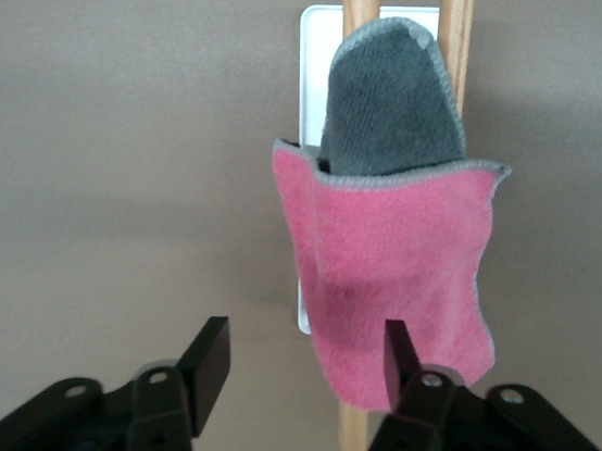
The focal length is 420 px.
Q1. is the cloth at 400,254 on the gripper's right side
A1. yes

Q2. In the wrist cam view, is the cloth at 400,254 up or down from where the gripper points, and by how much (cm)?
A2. up by 3.5

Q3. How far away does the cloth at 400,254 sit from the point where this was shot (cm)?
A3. 18.0

